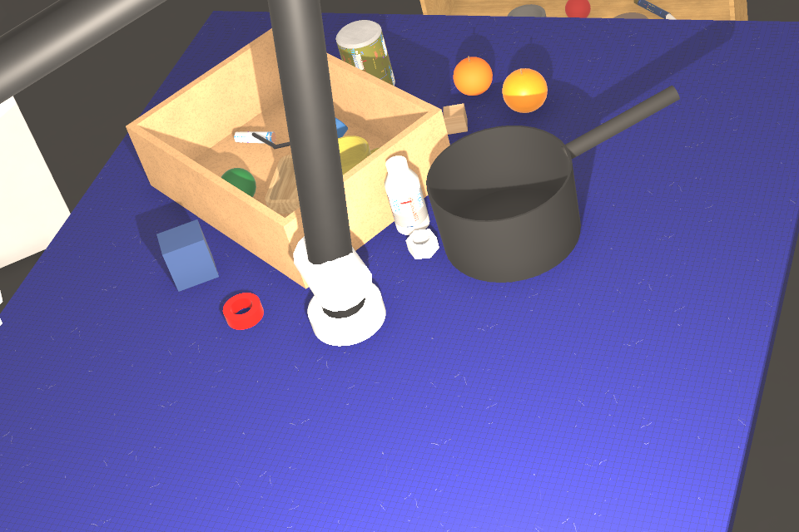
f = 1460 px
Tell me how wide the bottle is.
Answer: 0.05 m
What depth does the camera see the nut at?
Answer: 2.04 m
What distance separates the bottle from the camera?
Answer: 2.05 m
